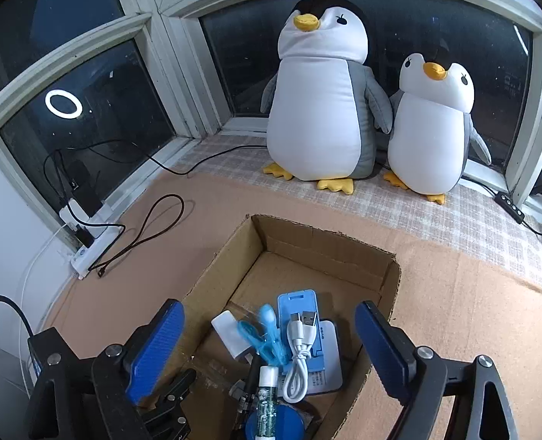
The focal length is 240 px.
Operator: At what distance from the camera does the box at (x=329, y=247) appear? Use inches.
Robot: 9.2 inches
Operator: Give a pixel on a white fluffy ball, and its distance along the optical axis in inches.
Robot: no white fluffy ball in view
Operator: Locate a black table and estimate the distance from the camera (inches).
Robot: not in frame
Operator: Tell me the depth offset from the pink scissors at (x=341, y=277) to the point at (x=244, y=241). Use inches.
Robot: not in this picture
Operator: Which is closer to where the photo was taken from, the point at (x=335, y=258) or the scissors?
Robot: the scissors
